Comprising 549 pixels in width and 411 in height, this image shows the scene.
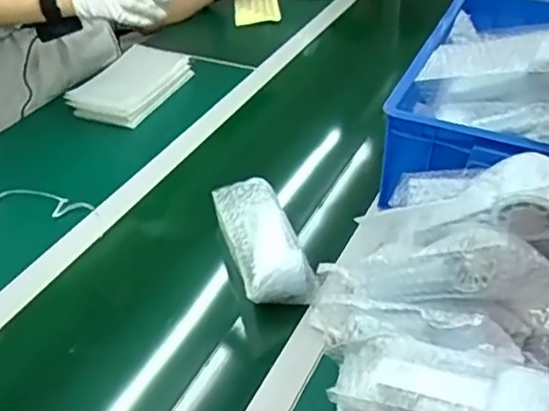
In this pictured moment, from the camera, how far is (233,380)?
0.730m

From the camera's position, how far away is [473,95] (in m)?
0.744

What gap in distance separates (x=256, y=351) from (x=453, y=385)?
26.6 cm

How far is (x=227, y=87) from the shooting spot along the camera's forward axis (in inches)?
47.30

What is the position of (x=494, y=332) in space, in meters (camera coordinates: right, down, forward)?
(0.193, 0.111, 0.542)

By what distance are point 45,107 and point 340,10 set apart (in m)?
0.889

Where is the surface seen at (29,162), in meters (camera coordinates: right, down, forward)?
(-0.464, -0.082, 1.149)

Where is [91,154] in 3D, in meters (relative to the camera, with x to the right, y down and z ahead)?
(-0.352, -0.098, 1.167)

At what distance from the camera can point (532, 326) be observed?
56.5 centimetres

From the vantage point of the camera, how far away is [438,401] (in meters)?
0.527

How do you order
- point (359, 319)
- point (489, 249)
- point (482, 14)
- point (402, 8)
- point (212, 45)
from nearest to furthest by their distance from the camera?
1. point (489, 249)
2. point (359, 319)
3. point (482, 14)
4. point (212, 45)
5. point (402, 8)

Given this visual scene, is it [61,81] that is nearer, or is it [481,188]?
[481,188]

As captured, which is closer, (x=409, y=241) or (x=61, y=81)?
(x=409, y=241)

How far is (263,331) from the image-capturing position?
0.725 metres

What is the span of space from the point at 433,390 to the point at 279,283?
0.222m

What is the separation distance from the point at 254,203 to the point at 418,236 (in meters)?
0.237

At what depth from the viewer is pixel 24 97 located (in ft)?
3.495

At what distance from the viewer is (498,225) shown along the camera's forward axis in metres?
0.570

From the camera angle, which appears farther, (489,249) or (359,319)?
(359,319)

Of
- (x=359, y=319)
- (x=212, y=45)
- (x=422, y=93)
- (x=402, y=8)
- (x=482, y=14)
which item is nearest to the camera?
(x=359, y=319)

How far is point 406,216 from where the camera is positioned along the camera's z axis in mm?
613

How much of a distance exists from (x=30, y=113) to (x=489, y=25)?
2.691 feet

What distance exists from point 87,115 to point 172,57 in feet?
0.764
